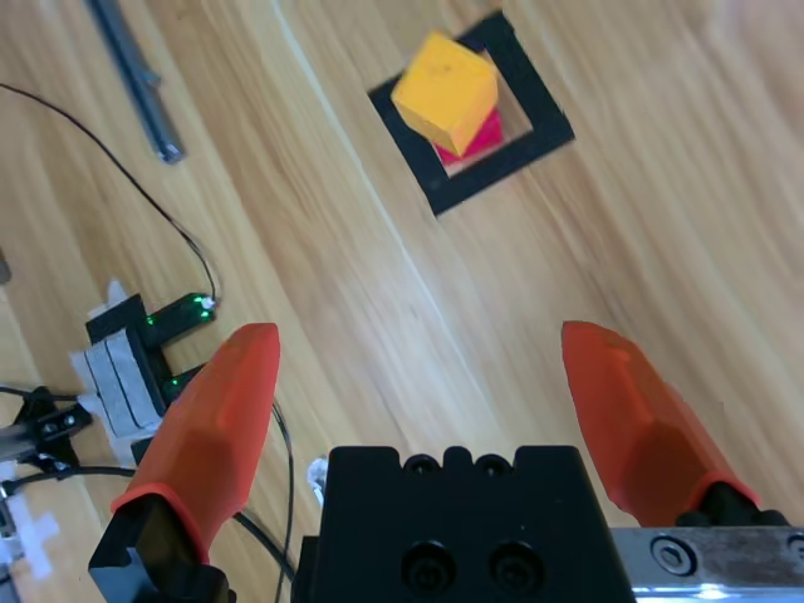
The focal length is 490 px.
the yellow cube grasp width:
2.0in
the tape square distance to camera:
12.5in
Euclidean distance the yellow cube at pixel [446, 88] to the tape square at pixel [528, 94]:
3.7in
